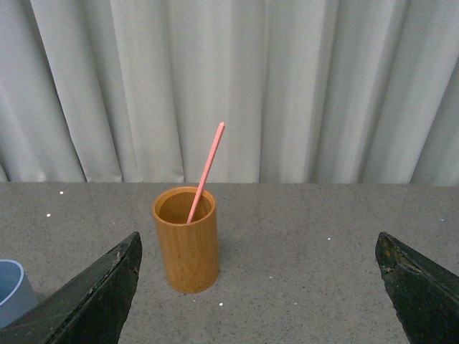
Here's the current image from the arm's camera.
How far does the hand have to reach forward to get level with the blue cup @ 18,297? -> Approximately 11.7 centimeters.
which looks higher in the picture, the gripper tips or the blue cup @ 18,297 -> The gripper tips.
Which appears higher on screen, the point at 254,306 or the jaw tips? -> The jaw tips.
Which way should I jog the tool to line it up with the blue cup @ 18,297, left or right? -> Left.
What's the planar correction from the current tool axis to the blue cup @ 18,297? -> Left 23.1 centimeters, then down 19.2 centimeters.
